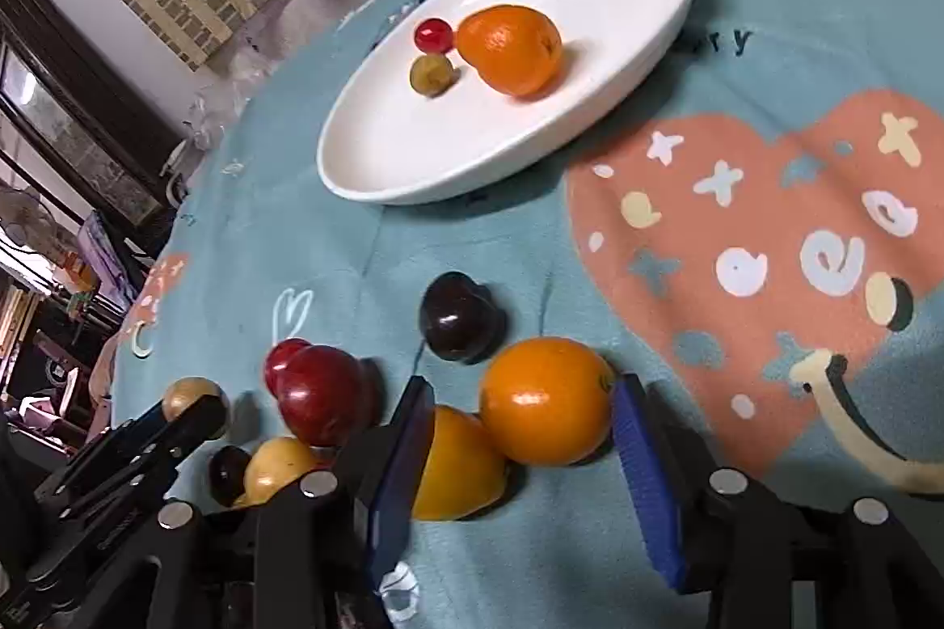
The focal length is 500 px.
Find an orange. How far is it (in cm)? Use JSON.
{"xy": [545, 390], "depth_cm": 12.4}
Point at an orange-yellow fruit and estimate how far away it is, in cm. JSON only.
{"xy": [465, 477], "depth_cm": 13.2}
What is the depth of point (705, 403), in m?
0.123
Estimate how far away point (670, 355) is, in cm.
13.7
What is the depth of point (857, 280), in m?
0.115
